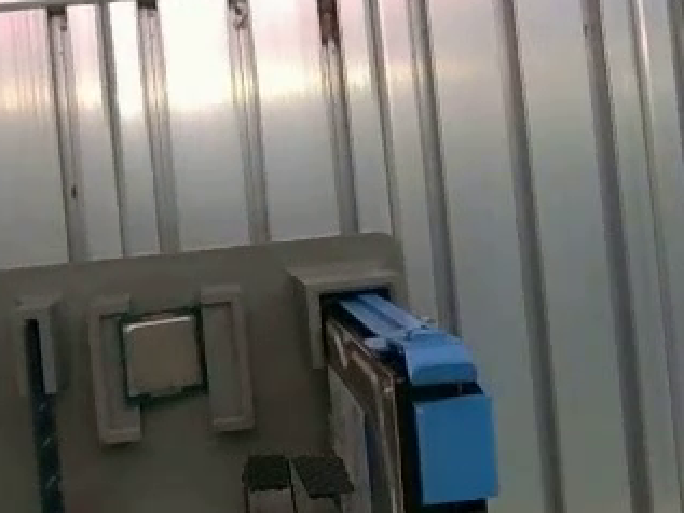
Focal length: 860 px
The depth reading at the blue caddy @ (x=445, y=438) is 23 cm.
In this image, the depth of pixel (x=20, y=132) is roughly 36 cm.
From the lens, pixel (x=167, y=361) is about 36 cm away.
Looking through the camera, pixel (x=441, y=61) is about 39 cm away.
